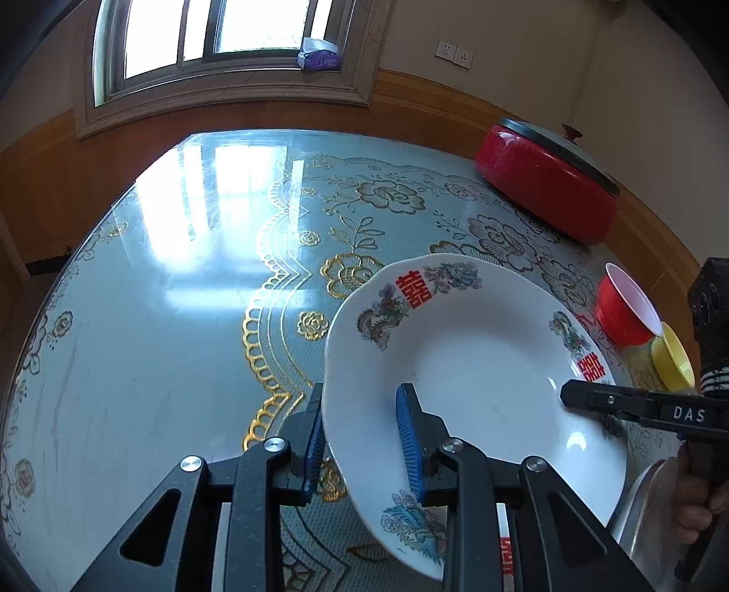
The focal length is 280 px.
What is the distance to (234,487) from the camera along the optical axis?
0.187 ft

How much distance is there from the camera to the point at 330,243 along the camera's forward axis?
232mm

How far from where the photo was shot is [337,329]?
4.83 inches

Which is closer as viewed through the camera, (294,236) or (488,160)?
(294,236)

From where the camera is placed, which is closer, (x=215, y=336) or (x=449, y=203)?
(x=215, y=336)

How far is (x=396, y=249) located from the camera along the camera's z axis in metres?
0.245

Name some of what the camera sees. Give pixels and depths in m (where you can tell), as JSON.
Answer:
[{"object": "white plate", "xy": [479, 364], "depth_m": 0.159}, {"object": "yellow bowl", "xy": [675, 364]}, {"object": "red bowl", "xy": [624, 305]}, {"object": "round table", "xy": [160, 319], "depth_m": 0.150}, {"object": "dark lid", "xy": [563, 147], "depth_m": 0.311}]

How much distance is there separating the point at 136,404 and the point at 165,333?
51 millimetres

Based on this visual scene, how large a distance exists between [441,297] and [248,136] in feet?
1.633

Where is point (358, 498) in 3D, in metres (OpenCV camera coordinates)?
(-0.002, 0.054, 0.071)

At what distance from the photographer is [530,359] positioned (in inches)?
6.54

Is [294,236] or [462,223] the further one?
[462,223]

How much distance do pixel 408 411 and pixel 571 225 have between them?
0.489 m

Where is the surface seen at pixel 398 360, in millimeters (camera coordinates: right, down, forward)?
(18, 22, 142)

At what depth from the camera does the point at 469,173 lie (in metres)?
0.490

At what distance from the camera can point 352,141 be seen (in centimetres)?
47.0

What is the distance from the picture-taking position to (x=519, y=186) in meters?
0.389

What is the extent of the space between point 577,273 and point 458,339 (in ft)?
1.041
